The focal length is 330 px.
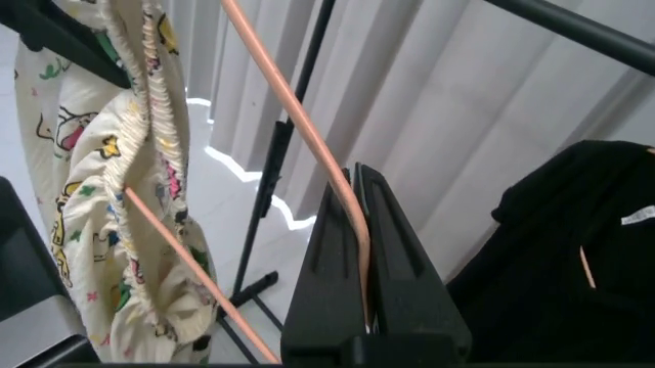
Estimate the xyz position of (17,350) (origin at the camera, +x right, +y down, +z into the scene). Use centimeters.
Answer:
(-26.5, 14.5, 28.5)

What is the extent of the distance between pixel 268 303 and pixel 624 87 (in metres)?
1.157

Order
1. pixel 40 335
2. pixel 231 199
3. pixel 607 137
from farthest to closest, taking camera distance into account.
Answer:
pixel 231 199 → pixel 607 137 → pixel 40 335

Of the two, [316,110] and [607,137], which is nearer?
[607,137]

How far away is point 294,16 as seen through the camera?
1.188 meters

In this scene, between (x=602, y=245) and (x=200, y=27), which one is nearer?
(x=602, y=245)

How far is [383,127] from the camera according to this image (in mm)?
1108

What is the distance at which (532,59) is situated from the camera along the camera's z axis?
0.769 metres

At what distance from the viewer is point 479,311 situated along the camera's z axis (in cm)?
53.9

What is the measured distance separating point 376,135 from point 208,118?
44.80 inches

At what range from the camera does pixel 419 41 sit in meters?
0.941

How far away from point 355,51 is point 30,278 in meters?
1.000

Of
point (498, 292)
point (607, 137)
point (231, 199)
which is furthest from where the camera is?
point (231, 199)

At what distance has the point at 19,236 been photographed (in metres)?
0.355

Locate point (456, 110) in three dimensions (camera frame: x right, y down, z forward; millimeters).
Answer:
(379, -206, 925)

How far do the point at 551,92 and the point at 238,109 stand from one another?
1.223 metres

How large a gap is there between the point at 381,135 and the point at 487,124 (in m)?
0.344

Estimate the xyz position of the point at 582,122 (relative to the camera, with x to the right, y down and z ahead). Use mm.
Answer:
(593, -141, 737)

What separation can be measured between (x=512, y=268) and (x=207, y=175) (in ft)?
4.466

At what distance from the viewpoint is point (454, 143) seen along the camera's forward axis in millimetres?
955

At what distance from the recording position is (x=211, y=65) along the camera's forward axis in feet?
5.950

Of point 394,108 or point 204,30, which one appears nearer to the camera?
point 394,108

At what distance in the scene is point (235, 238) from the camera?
1.347m
